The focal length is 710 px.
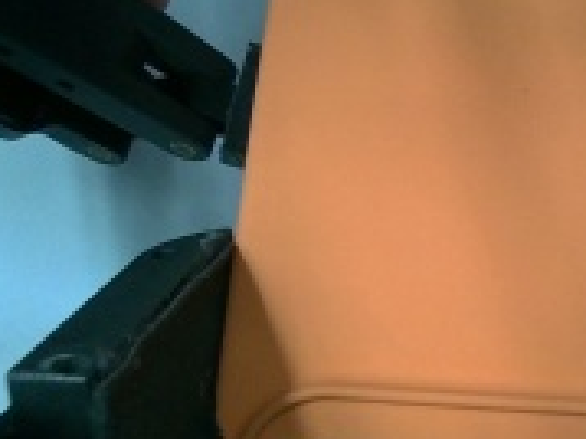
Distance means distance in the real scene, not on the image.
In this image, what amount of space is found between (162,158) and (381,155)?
10.7cm

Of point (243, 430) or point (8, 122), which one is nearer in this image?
point (243, 430)

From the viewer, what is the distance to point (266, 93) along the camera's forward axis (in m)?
0.09

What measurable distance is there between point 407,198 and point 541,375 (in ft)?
0.08

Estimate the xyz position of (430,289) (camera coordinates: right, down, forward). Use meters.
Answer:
(0.016, 0.008, 0.080)

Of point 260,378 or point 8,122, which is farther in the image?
point 8,122

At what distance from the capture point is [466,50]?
8.5 cm

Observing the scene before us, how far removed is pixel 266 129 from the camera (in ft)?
0.29

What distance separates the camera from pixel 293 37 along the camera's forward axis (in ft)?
0.30

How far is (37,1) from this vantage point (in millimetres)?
117

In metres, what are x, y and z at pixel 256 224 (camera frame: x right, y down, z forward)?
(-0.004, 0.001, 0.086)

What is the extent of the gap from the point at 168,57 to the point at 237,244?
5.1cm

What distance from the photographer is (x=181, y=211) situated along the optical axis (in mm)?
179

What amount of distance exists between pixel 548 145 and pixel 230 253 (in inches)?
1.55

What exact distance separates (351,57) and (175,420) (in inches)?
1.82

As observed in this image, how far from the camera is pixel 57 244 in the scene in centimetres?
18.3

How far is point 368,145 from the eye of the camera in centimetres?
8.5

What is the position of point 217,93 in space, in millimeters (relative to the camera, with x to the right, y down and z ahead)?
(-12, -22, 129)

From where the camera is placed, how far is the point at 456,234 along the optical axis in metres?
0.08
